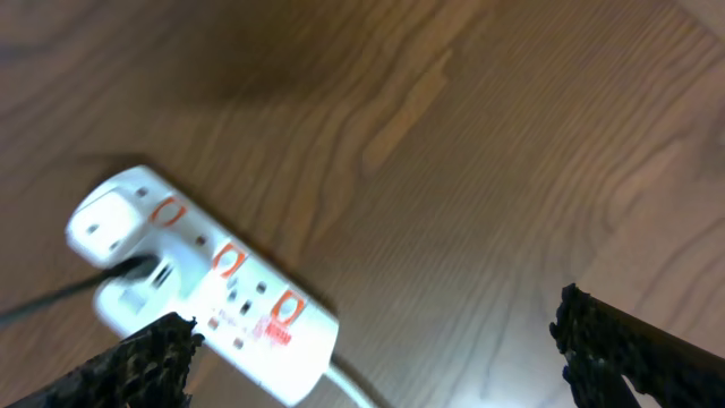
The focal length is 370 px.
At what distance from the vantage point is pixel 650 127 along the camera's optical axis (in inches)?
12.09

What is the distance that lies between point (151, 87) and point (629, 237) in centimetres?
40.9

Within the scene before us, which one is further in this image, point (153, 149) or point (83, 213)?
point (153, 149)

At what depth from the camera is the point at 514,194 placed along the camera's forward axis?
299 millimetres

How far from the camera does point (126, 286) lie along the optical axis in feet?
0.739

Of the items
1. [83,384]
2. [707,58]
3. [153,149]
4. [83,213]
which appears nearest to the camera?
[83,384]

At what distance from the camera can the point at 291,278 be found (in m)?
0.288

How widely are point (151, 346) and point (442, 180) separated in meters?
0.251

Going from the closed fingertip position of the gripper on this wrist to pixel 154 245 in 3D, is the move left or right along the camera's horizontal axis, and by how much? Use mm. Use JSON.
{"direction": "left", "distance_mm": 127}

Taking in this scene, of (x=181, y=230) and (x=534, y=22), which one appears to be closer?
(x=181, y=230)

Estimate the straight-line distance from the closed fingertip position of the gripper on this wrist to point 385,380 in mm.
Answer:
219

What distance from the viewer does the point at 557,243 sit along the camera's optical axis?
0.979ft

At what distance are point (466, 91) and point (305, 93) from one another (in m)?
0.132

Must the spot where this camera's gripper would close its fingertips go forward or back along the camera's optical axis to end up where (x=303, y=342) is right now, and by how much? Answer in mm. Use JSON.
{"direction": "forward", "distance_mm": 164}

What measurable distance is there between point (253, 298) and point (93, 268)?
5.25 inches

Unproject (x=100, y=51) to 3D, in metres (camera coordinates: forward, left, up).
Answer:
(0.293, 0.208, 0.121)

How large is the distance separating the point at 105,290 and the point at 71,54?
199mm

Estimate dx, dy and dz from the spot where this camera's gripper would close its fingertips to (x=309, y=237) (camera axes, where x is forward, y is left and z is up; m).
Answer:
(0.197, 0.039, 0.007)

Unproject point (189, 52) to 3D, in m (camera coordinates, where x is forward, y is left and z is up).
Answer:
(0.296, 0.137, 0.121)

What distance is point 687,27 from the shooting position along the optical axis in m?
0.313

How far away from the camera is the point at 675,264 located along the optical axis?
0.301 m

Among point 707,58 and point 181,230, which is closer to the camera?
point 181,230

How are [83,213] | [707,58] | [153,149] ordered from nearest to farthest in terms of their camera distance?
[83,213]
[153,149]
[707,58]

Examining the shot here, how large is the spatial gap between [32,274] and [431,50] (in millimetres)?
361

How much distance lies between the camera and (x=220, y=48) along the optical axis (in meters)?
0.297

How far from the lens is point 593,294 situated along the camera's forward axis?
0.297 metres

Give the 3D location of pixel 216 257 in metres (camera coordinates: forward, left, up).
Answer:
(0.262, 0.102, -0.040)
